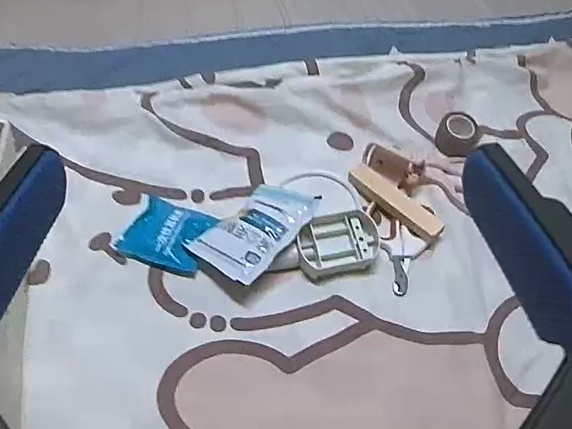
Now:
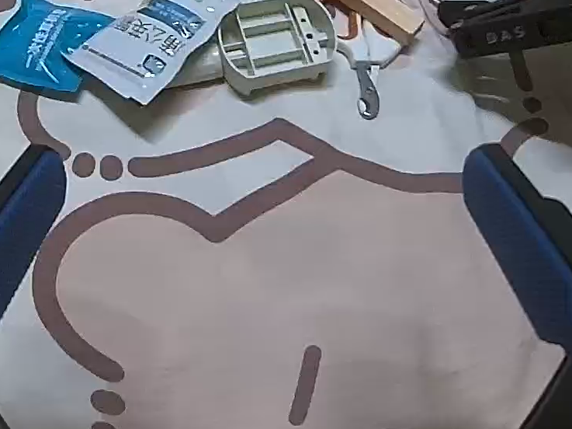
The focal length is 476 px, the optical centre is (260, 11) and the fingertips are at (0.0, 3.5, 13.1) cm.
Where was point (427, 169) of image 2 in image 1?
[437, 329]
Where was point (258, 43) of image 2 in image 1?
[324, 244]
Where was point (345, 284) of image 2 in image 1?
[375, 402]
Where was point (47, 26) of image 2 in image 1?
[171, 223]
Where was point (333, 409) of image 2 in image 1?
out of view
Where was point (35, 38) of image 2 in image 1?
[162, 231]
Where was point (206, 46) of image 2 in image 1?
[289, 246]
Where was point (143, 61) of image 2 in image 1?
[245, 255]
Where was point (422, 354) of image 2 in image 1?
out of view
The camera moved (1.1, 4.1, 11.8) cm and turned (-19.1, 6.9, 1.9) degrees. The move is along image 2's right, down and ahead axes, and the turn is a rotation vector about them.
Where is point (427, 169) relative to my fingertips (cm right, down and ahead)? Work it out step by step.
Same point in image 1: (437, 329)
Lens distortion: too large to triangulate
Depth ≈ 22.4 cm
Right of the camera ≈ 8.5 cm
Down from the camera ≈ 8.1 cm
From the fingertips = (right, down, depth) - fingertips = (8.5, 8.1, 22.4) - (0.0, 3.5, 13.1) = (8.5, 4.6, 9.3) cm
Between the fingers? no
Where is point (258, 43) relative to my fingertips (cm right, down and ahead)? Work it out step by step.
Same point in image 1: (324, 244)
Lens distortion: too large to triangulate
Depth ≈ 25.4 cm
Right of the camera = (x - centre x) * depth / focal length = (258 - 260) * 25.4 / 476 = -0.1 cm
Down from the camera = (y - centre y) * depth / focal length = (43 - 11) * 25.4 / 476 = 1.7 cm
From the fingertips = (right, down, depth) - fingertips = (-0.1, 1.7, 25.4) - (0.0, 3.5, 13.1) = (-0.1, -1.8, 12.3) cm
Between the fingers? no
